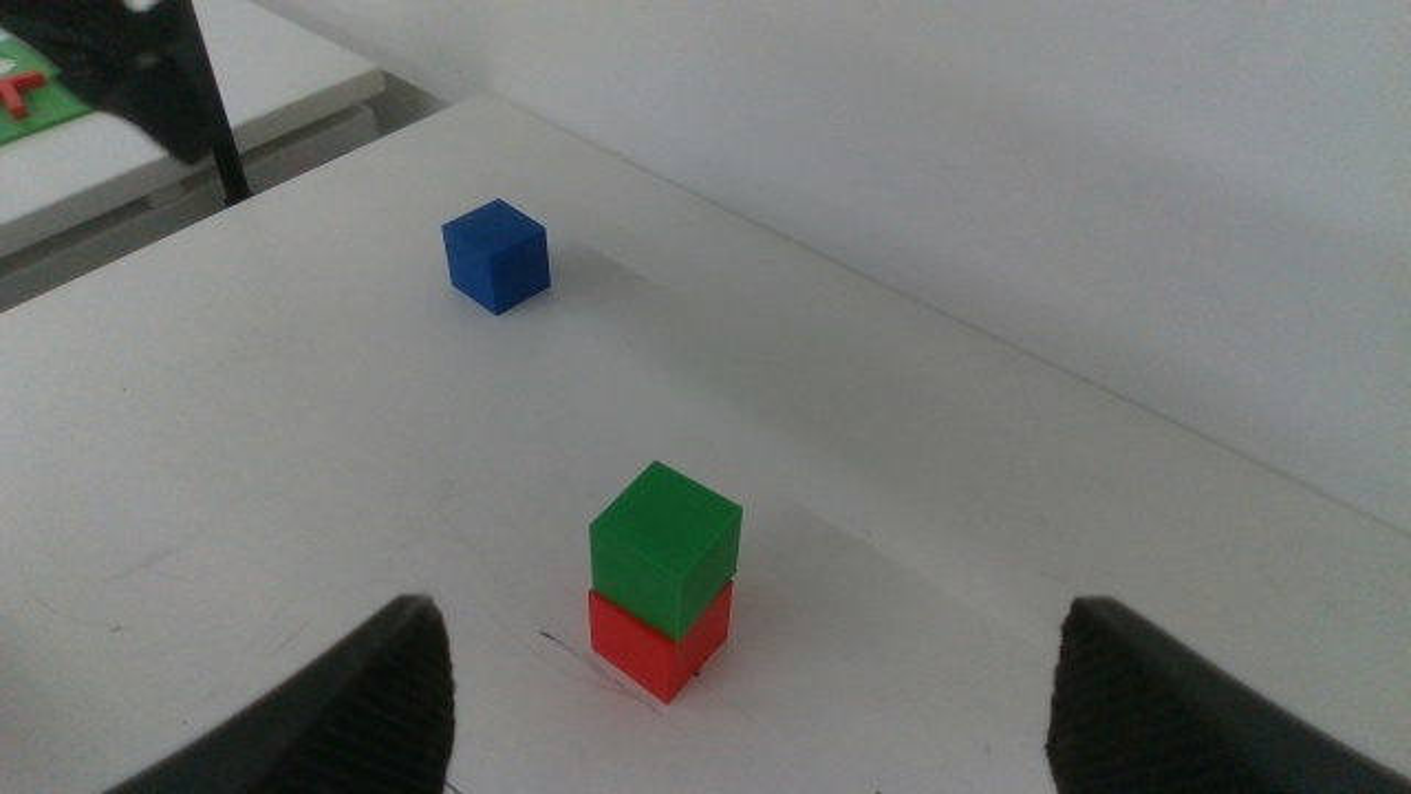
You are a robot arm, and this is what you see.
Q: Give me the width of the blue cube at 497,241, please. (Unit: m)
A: 0.075
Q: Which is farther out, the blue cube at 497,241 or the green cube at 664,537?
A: blue cube
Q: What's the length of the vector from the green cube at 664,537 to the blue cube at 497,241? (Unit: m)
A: 0.298
